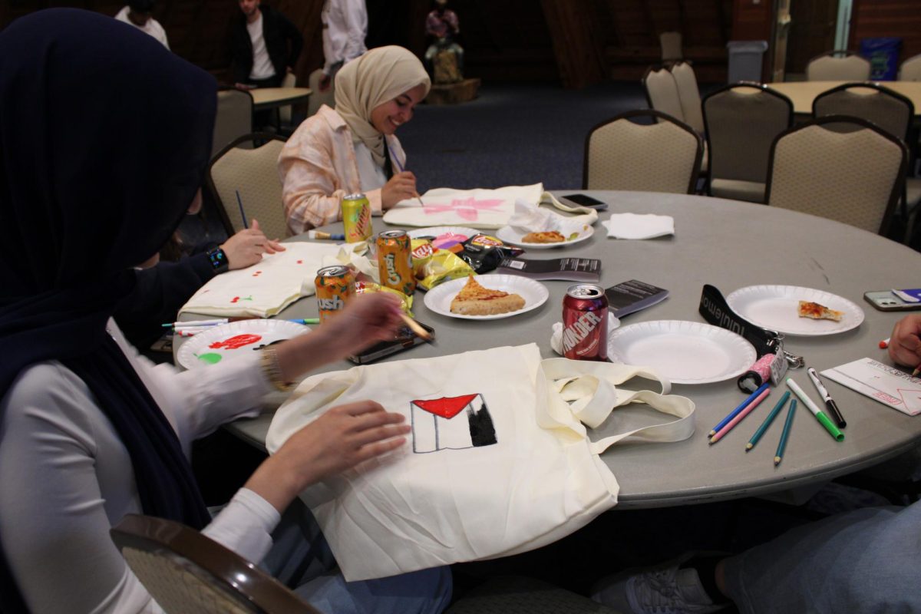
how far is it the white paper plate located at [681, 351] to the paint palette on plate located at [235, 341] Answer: 0.72m
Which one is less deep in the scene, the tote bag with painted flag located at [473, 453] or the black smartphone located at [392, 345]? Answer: the tote bag with painted flag
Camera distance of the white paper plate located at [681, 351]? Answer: 1.45m
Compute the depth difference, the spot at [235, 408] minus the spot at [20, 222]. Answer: 0.30m
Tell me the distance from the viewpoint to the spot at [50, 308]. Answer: 1.12m
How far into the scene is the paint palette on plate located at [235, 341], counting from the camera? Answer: 1.57m
